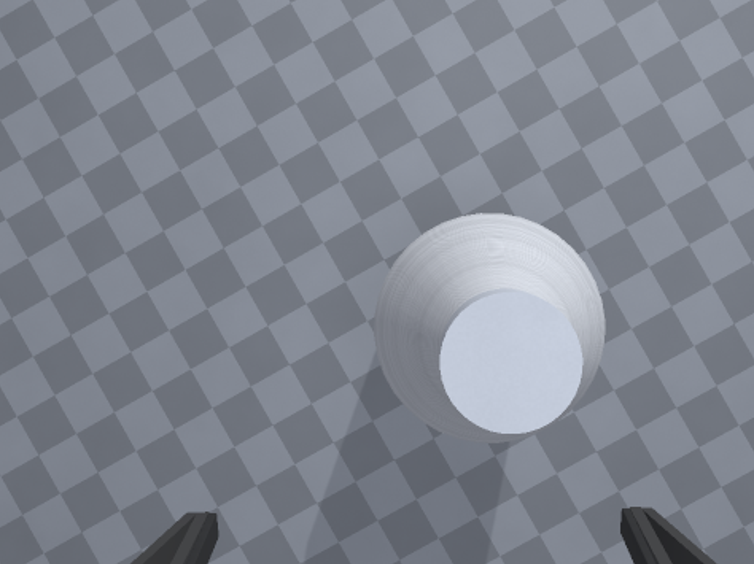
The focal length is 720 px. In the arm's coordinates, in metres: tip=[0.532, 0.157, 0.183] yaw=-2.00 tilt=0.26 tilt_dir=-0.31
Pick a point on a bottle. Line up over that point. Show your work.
Bottle: at (497, 334)
Where the gripper would land: (427, 397)
Error right in the picture ≈ 0.015 m
Error up in the picture ≈ 0.022 m
Picture right, in the arm's axes = (cos(yaw), sin(yaw)) = (cos(-2.00), sin(-2.00)) = (-0.416, -0.909)
Picture up, in the arm's axes = (-sin(yaw), cos(yaw)) = (0.909, -0.416)
Move = error right · picture right + error up · picture up = 0.015 · (-0.416, -0.909) + 0.022 · (0.909, -0.416) = (0.014, -0.023) m
Goal = tip + move = (0.532, 0.157) + (0.014, -0.023) = (0.546, 0.134) m
Distance to move = √(0.014² + (-0.023)²) = 0.027 m
Lined up already (within 0.02 m)? 0.027 ≥ 0.02, so no
